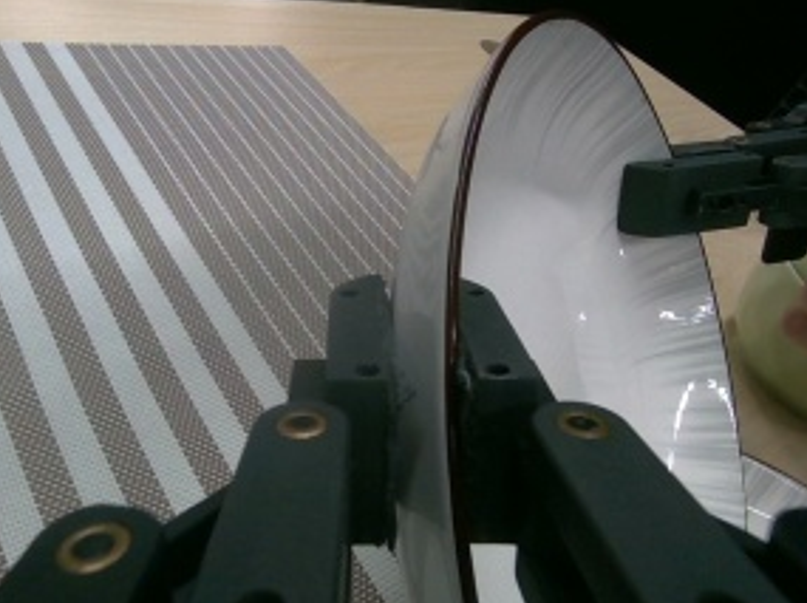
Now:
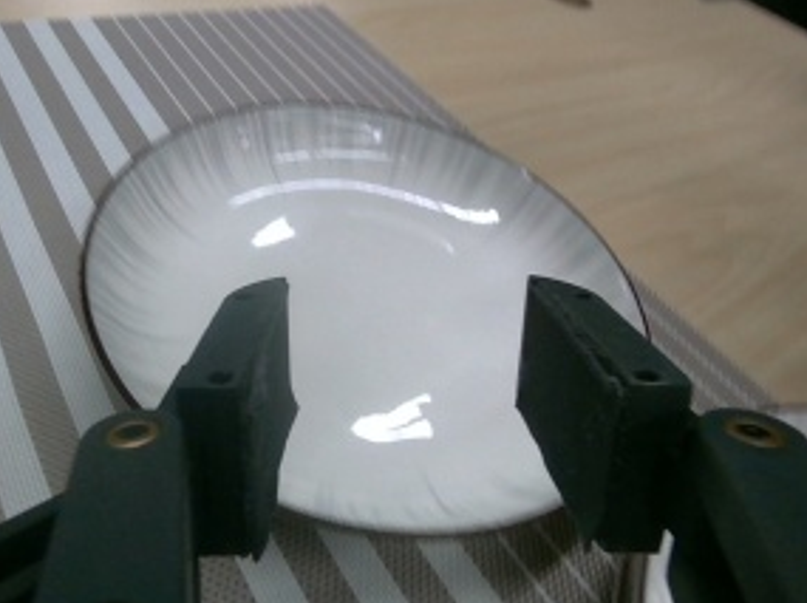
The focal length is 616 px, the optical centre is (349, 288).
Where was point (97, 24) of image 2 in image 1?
[71, 51]
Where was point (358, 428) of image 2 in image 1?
hidden
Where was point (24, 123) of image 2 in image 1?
[0, 142]
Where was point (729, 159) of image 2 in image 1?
hidden
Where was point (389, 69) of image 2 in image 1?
[340, 113]
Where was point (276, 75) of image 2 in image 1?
[237, 112]
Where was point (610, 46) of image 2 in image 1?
hidden
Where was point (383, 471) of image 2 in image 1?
hidden
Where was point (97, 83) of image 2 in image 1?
[70, 108]
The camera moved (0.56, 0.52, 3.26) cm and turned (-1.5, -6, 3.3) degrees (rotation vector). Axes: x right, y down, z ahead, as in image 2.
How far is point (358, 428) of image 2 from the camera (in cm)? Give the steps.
In image 1: hidden, so can't triangulate
Estimated depth ≈ 19.3 cm
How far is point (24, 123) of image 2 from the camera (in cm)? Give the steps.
In image 1: (0, 142)
Lens distortion: small
With the camera's turn undone = (0, 142) rotated by (1.5, 6, -3.3) degrees = (71, 151)
Disparity in x = 71 − 24 = 47 px
Pixels from centre = 71 − 349 = -278 px
Depth = (focal length × move right − pixels from centre × move ahead) / disparity = (616 × 0.56 − (-278) × 3.26) / 47 = (344.96 − (-906.28)) / 47 = 1251.24 / 47 = 26.6 cm
